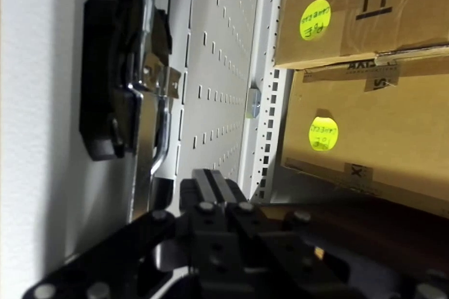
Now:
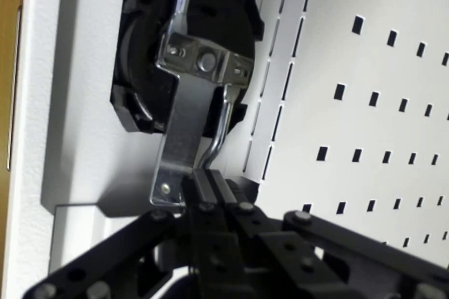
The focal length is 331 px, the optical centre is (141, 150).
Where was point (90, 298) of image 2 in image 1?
on the gripper
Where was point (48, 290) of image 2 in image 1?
on the gripper
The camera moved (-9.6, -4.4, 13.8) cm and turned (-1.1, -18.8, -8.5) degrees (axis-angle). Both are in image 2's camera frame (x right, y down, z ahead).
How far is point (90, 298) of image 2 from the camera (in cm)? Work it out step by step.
Same point in image 1: it moves with the camera, so can't triangulate
Depth by eye ≈ 8.6 cm
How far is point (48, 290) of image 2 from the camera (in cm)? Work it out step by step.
Same point in image 1: it moves with the camera, so can't triangulate
Depth by eye ≈ 8.6 cm
